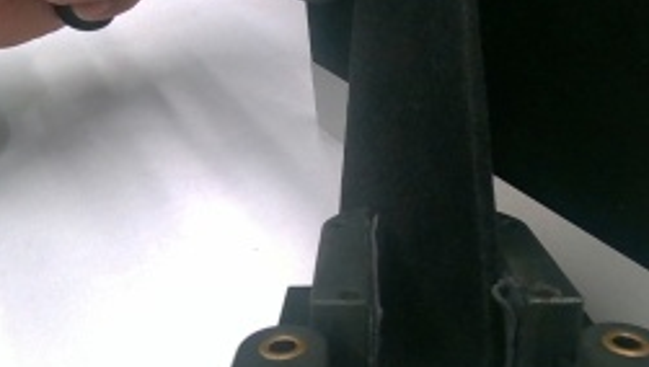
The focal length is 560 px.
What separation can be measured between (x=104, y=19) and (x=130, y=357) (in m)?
0.132

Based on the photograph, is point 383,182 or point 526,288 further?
point 383,182

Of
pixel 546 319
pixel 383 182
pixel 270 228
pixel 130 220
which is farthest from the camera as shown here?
pixel 130 220

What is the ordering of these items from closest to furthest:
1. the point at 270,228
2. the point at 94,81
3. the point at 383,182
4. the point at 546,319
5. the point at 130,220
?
the point at 546,319 → the point at 383,182 → the point at 270,228 → the point at 130,220 → the point at 94,81

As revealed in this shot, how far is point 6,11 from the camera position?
8.86 inches

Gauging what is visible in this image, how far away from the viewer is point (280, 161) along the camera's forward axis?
8.64 inches

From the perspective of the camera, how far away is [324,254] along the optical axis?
8.8cm

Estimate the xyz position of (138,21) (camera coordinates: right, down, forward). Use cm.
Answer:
(-10.5, -9.1, 33.4)

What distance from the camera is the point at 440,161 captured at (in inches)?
3.30

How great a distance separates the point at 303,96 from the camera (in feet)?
0.797

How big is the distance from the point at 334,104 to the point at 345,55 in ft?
0.076

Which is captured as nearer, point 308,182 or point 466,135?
point 466,135

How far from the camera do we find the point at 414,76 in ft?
0.290

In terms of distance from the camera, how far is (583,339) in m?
0.067

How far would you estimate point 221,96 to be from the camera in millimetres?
260

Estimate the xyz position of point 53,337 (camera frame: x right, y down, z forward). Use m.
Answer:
(-0.090, 0.052, 0.192)

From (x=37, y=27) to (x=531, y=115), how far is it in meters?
0.203

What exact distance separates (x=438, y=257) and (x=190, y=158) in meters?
0.169

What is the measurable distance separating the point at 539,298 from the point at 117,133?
230mm

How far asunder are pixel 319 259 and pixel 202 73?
0.686 ft

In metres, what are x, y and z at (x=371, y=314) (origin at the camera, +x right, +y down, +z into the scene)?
(0.006, 0.017, 0.074)

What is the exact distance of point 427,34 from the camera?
0.084 meters
